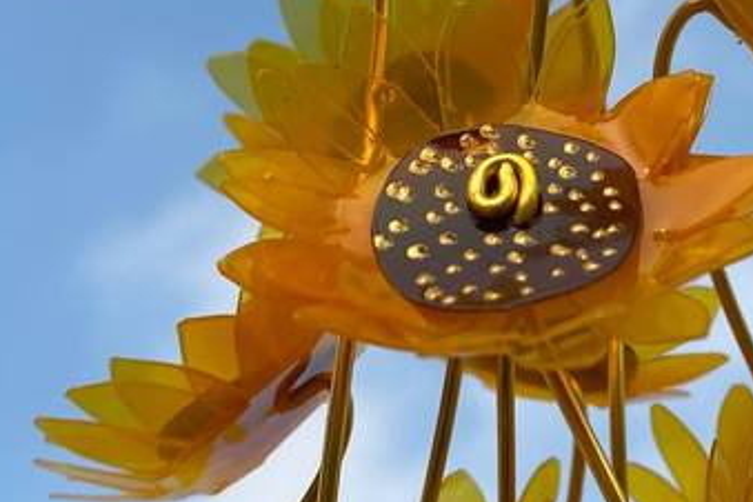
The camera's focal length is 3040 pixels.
The flower center disc @ 496,238 is how far from the camera? That's 35.4 centimeters.
What's the range from the camera to the surface at 258,109? Roughly 38.6 centimeters from the viewpoint.
Can you tell how far the yellow translucent flower @ 467,132 is from the camera? Roughly 37.1 centimeters from the viewpoint.
Tell me how far it is between the flower center disc @ 496,238 and the yellow translucent flower @ 467,132. Close to 2.1 centimeters.
Estimate depth: the surface at 307,192. Close to 37.1 centimeters.
Please verify whether the lens is less than 80 centimeters from the surface at 651,312. True or false? True
